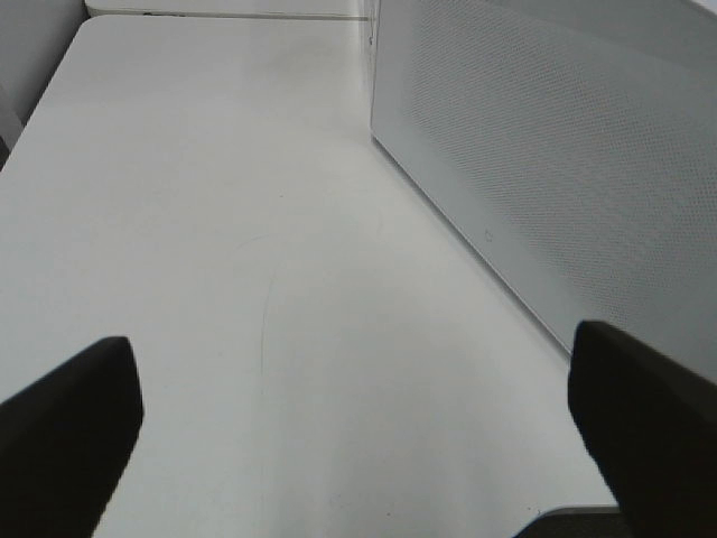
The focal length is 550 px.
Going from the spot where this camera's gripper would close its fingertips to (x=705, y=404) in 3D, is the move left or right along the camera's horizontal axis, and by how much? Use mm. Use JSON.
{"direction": "right", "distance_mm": 53}

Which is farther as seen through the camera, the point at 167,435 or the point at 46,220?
the point at 46,220

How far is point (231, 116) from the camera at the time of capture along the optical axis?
22.62 inches

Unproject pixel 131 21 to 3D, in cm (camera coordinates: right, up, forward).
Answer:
(-27.8, 27.6, 69.1)

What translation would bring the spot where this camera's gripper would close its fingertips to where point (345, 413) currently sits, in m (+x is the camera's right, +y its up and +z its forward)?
(-0.007, -0.081, 0.248)

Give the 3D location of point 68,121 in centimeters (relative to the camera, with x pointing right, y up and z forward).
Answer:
(-29.0, 12.4, 56.2)

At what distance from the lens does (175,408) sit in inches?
14.50

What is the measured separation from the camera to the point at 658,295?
1.012 ft

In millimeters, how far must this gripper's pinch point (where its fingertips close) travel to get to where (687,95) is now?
225

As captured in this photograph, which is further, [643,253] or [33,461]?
[643,253]

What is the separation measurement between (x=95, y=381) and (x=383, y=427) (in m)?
0.285

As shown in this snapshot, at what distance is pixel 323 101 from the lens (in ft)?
1.952

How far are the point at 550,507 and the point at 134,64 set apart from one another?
0.595 m

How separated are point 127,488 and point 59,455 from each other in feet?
0.927

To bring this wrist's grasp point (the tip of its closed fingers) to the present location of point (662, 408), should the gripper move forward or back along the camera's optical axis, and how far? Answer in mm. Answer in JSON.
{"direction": "back", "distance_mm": 30}

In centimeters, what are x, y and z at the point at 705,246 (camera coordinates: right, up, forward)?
(17.0, -0.1, 27.3)

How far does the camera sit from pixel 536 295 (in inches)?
16.00

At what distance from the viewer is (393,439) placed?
1.178 ft

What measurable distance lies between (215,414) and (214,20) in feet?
1.706

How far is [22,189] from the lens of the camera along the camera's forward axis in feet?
1.635

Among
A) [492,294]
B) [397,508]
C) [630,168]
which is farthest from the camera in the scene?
[492,294]

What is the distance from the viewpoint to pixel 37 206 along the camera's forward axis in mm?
485

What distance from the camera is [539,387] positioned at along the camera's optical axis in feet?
1.265

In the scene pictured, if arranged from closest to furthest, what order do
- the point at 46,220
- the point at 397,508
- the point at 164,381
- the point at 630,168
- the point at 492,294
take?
1. the point at 630,168
2. the point at 397,508
3. the point at 164,381
4. the point at 492,294
5. the point at 46,220

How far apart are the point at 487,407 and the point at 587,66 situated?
222 mm

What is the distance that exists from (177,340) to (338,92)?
0.331 m

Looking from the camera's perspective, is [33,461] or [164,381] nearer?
[33,461]
